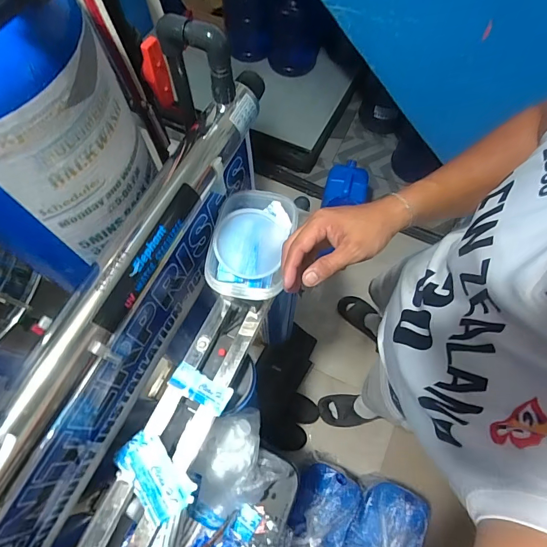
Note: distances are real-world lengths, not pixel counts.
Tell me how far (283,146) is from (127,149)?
1444mm

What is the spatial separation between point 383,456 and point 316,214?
1284 mm

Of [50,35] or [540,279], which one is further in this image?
[50,35]

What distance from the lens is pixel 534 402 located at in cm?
24.3

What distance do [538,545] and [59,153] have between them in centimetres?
46.5

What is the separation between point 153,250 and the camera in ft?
1.380

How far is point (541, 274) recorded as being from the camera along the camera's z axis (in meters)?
0.262

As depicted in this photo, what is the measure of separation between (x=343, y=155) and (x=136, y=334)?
1746 millimetres

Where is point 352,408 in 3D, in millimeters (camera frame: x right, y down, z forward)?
(307, 523, 1481)

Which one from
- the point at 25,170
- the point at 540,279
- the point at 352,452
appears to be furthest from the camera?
the point at 352,452

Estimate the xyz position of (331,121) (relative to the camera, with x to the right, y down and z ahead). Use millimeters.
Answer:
(309, -813, 2042)

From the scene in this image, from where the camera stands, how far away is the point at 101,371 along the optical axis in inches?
17.98

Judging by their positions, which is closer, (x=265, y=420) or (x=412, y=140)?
(x=265, y=420)

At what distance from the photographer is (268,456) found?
0.737m

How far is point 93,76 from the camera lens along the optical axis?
389mm

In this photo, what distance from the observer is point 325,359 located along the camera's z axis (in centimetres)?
156.6

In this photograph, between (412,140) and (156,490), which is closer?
(156,490)

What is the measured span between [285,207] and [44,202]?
0.324m

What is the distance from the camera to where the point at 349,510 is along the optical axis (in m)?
1.030

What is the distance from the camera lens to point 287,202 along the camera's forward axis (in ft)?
1.946

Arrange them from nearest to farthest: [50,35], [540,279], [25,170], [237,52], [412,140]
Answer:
1. [540,279]
2. [50,35]
3. [25,170]
4. [412,140]
5. [237,52]

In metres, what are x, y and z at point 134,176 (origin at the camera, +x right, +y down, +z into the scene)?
(-0.184, -0.128, 0.503)

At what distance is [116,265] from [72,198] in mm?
103
